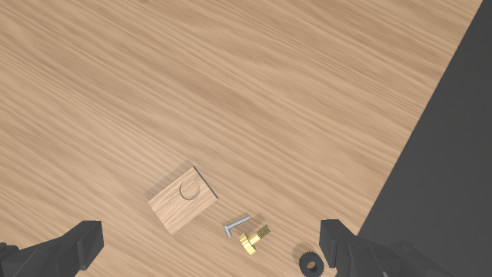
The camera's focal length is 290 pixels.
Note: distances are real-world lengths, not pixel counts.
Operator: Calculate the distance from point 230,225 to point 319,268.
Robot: 11 centimeters
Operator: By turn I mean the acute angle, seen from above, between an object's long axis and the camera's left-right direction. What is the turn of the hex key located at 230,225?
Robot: 25 deg
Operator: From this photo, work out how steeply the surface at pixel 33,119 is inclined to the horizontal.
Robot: 0 deg
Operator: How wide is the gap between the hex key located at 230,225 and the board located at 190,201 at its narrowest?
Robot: 3 centimeters
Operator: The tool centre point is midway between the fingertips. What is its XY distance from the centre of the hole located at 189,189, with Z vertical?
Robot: 6 centimeters
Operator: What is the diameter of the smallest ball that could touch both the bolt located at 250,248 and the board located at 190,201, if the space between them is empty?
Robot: 5 centimeters
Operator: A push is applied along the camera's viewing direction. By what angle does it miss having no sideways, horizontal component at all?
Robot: 5 deg
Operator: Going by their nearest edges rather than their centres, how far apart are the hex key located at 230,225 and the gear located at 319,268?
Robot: 7 centimeters
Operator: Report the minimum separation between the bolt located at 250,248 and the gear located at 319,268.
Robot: 5 centimeters
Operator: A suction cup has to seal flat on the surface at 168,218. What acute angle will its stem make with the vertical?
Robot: 0 deg
